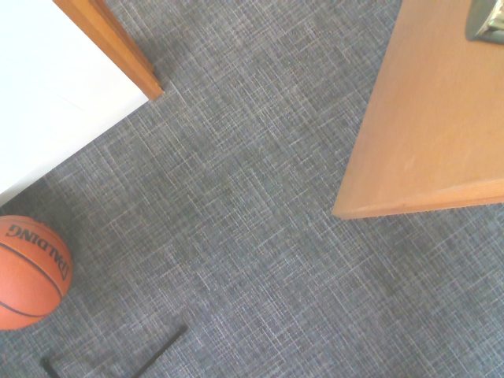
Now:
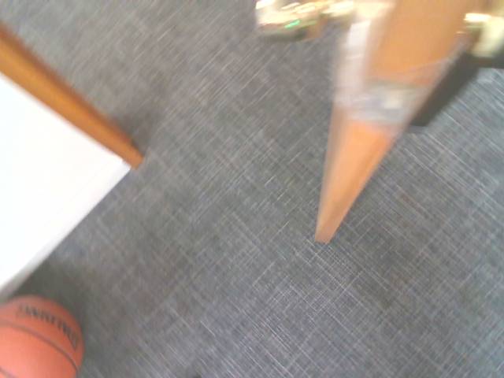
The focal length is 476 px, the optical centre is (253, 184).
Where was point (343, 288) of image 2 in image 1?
[350, 268]
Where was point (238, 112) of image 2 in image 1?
[275, 60]
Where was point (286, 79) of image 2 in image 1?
[334, 33]
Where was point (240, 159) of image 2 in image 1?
[268, 113]
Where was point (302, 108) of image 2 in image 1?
[346, 69]
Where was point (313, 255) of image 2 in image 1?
[326, 229]
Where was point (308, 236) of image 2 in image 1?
[324, 208]
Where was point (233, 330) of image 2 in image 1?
[229, 288]
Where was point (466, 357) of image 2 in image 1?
[458, 358]
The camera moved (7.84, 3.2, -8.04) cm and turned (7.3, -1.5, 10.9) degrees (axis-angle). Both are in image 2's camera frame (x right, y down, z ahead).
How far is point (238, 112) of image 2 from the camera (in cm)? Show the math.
In image 1: (275, 60)
Lens distortion: small
Corrected for the turn = (275, 60) rotated by (-7.3, 1.5, -10.9) degrees = (269, 120)
Disparity in x = 269 - 238 = 31 px
Pixels from centre = 269 - 253 = 16 px
Depth = (focal length * move right - pixels from centre * move ahead) / disparity = (476 * 7.84 - 16 * (-8.04)) / 31 = (3731.84 - (-128.64)) / 31 = 3860.48 / 31 = 124.5 cm
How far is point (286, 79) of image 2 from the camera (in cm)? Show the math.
In image 1: (334, 33)
Lens distortion: small
Corrected for the turn = (334, 33) rotated by (-7.3, 1.5, -10.9) degrees = (320, 83)
Disparity in x = 320 - 286 = 34 px
Pixels from centre = 320 - 253 = 67 px
Depth = (focal length * move right - pixels from centre * move ahead) / disparity = (476 * 7.84 - 67 * (-8.04)) / 34 = (3731.84 - (-538.68)) / 34 = 4270.52 / 34 = 125.6 cm
